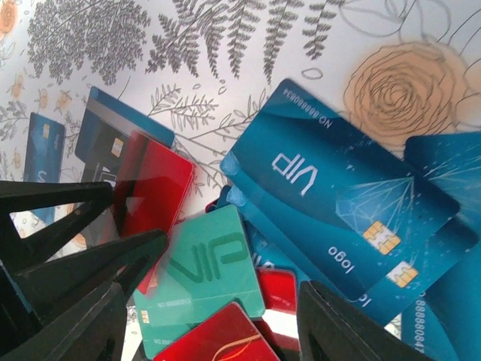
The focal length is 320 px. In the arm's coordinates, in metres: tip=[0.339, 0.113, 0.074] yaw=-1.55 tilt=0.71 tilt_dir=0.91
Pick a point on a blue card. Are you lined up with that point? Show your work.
Blue card: at (46, 131)
Spot straight below the gripper: (289, 256)
Offset right in the image ≈ -0.206 m
Offset up in the image ≈ 0.073 m
Image right, in the arm's axes = (cos(yaw), sin(yaw)) = (cos(-1.55), sin(-1.55)) = (0.021, -1.000)
Image up, in the arm's axes = (-sin(yaw), cos(yaw)) = (1.000, 0.021)
Move = offset right × image right + offset up × image up = -0.206 × (0.021, -1.000) + 0.073 × (1.000, 0.021) = (0.069, 0.208) m
Goal = tip + move = (0.339, 0.113) + (0.069, 0.208) = (0.408, 0.321) m
Distance to move = √(0.069² + 0.208²) = 0.219 m
Lined up (within 0.02 m)? 0.219 ≥ 0.02, so no
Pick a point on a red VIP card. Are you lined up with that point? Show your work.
Red VIP card: at (155, 174)
Spot straight below the gripper: (289, 256)
Offset right in the image ≈ -0.083 m
Offset up in the image ≈ 0.037 m
Image right, in the arm's axes = (cos(yaw), sin(yaw)) = (cos(-1.55), sin(-1.55)) = (0.021, -1.000)
Image up, in the arm's axes = (-sin(yaw), cos(yaw)) = (1.000, 0.021)
Move = offset right × image right + offset up × image up = -0.083 × (0.021, -1.000) + 0.037 × (1.000, 0.021) = (0.035, 0.084) m
Goal = tip + move = (0.339, 0.113) + (0.035, 0.084) = (0.374, 0.197) m
Distance to move = √(0.035² + 0.084²) = 0.091 m
Lined up (within 0.02 m)? 0.091 ≥ 0.02, so no
